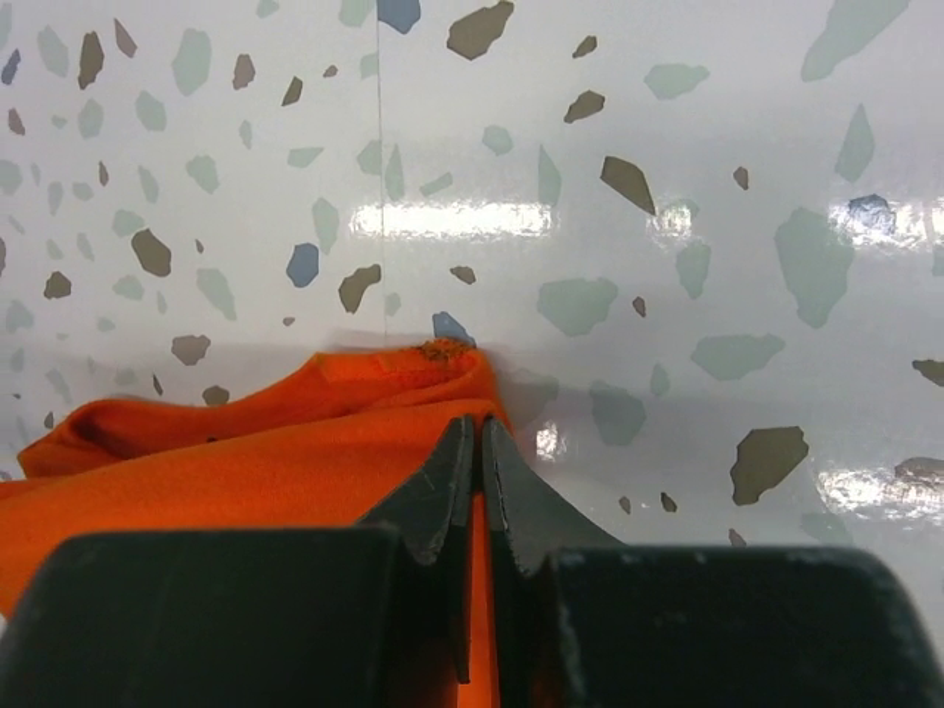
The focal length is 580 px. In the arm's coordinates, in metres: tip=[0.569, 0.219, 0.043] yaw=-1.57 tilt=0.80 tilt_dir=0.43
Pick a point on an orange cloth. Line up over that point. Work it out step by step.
Orange cloth: at (310, 450)
Going straight down, the gripper lands at: (511, 410)
Gap right in the image ≈ -0.048 m
Gap up in the image ≈ -0.009 m
Image right, in the arm's axes = (cos(yaw), sin(yaw)) = (cos(-1.57), sin(-1.57)) = (0.001, -1.000)
Image up, in the arm's axes = (-sin(yaw), cos(yaw)) = (1.000, 0.001)
Move = gap right * image right + gap up * image up = -0.048 * (0.001, -1.000) + (-0.009) * (1.000, 0.001) = (-0.009, 0.048) m
Target = tip + move = (0.569, 0.219) + (-0.009, 0.048) = (0.560, 0.267) m
Length of the move = sqrt((-0.009)^2 + 0.048^2) = 0.049 m
Already lined up (within 0.02 m)? 0.049 >= 0.02, so no
